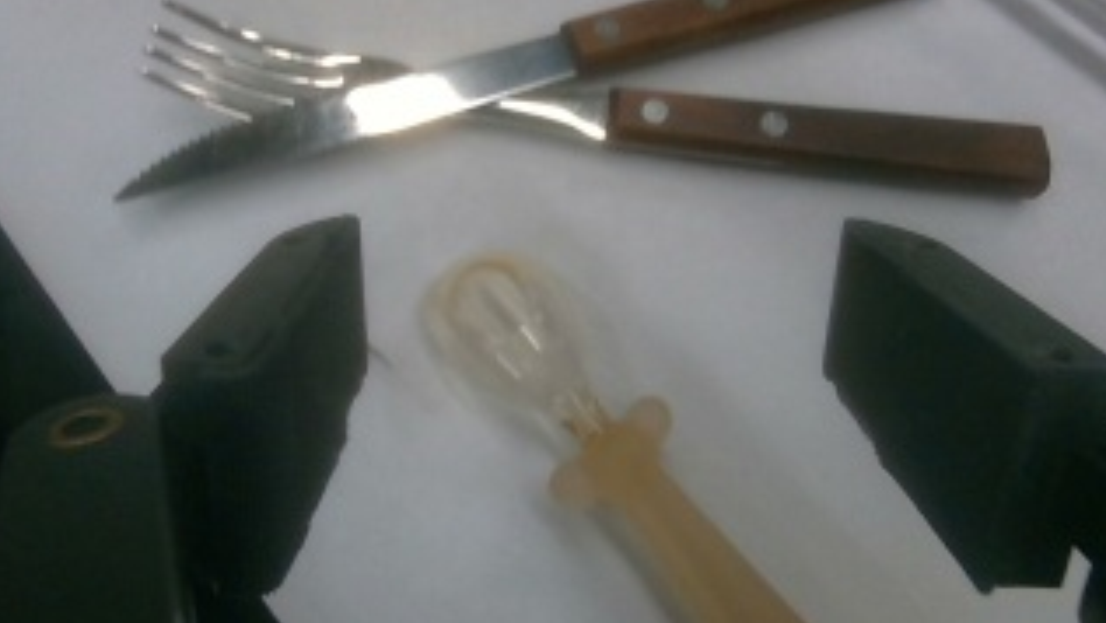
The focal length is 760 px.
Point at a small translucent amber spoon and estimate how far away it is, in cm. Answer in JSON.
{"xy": [505, 327], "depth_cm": 16.6}
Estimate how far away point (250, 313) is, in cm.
7.6
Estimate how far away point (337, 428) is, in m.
0.090
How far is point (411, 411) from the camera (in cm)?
16.1
